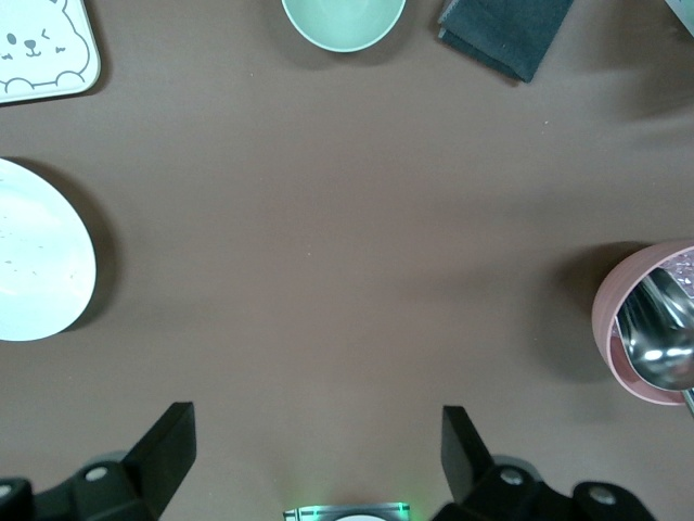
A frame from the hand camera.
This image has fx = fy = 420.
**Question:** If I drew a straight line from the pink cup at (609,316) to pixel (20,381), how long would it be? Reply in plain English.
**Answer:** 75.3 cm

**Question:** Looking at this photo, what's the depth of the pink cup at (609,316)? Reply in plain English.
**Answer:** 45.1 cm, roughly.

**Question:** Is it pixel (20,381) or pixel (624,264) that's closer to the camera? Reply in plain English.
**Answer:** Pixel (624,264) is closest.

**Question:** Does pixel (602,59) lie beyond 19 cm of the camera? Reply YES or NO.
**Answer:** YES

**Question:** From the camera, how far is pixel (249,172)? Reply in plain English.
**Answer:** Approximately 48.7 cm.

